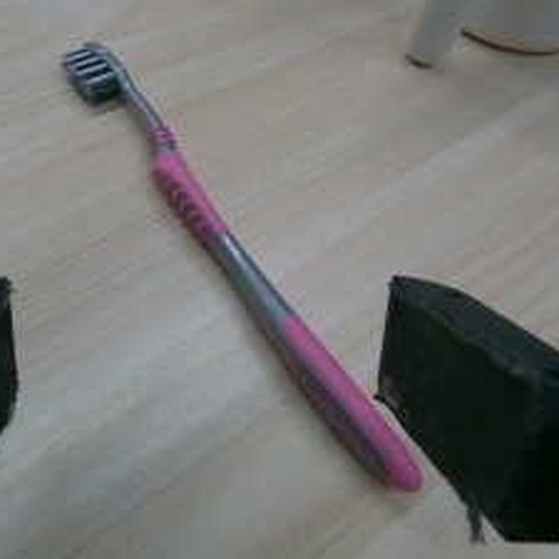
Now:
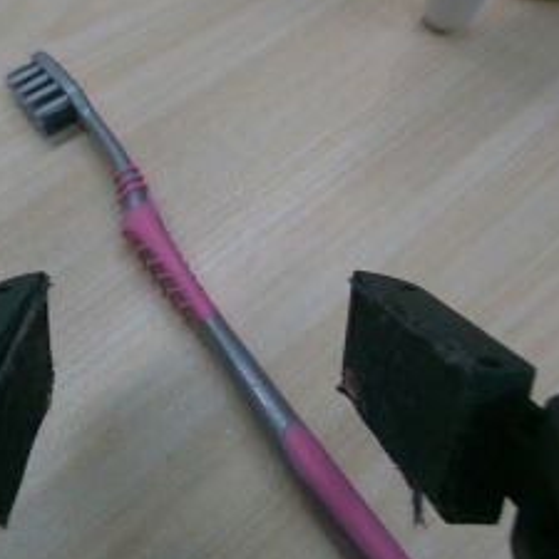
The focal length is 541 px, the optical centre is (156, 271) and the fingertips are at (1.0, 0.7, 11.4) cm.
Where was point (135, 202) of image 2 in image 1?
[164, 150]
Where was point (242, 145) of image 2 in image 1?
[255, 127]
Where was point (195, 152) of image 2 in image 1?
[215, 128]
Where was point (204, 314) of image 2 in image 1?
[220, 231]
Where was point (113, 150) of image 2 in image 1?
[148, 114]
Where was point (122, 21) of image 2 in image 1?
[160, 33]
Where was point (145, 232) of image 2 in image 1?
[172, 169]
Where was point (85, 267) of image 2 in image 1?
[116, 201]
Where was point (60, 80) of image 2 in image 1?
[109, 61]
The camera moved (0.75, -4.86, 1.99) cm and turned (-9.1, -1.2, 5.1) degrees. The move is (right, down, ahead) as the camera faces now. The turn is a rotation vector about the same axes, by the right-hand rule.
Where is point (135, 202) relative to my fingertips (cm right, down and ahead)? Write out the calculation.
In image 1: (164, 150)
Lens distortion: small
Without the rotation = (164, 150) rotated by (9.1, 1.2, -5.1) degrees = (161, 55)
Shift in y = 55 - 202 = -147 px
Pixels from centre = 55 - 271 = -216 px
Depth = (focal length * move down - pixels from centre * move ahead) / shift = (541 * (-4.86) - (-216) * 1.99) / (-147) = (-2629.26 - (-429.84)) / (-147) = -2199.42 / (-147) = 15.0 cm
Right of the camera = (x - centre x) * depth / focal length = (135 - 156) * 15.0 / 541 = -0.6 cm
Down from the camera = (y - centre y) * depth / focal length = (202 - 271) * 15.0 / 541 = -1.9 cm
Offset = (right, down, depth) - fingertips = (-0.6, -1.9, 15.0) - (1.0, 0.7, 11.4) = (-1.6, -2.6, 3.6) cm
If I closed now, would that point be between the fingertips? no
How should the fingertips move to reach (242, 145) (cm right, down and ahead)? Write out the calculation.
In image 1: (255, 127)
Lens distortion: small
Without the rotation = (255, 127) rotated by (9.1, 1.2, -5.1) degrees = (255, 20)
Shift in y = 20 - 145 = -125 px
Pixels from centre = 20 - 271 = -251 px
Depth = (focal length * move down - pixels from centre * move ahead) / shift = (541 * (-4.86) - (-251) * 1.99) / (-125) = (-2629.26 - (-499.49)) / (-125) = -2129.77 / (-125) = 17.0 cm
Right of the camera = (x - centre x) * depth / focal length = (242 - 156) * 17.0 / 541 = 2.7 cm
Down from the camera = (y - centre y) * depth / focal length = (145 - 271) * 17.0 / 541 = -4.0 cm
Offset = (right, down, depth) - fingertips = (2.7, -4.0, 17.0) - (1.0, 0.7, 11.4) = (1.7, -4.7, 5.6) cm
If I closed now, would that point be between the fingertips? no
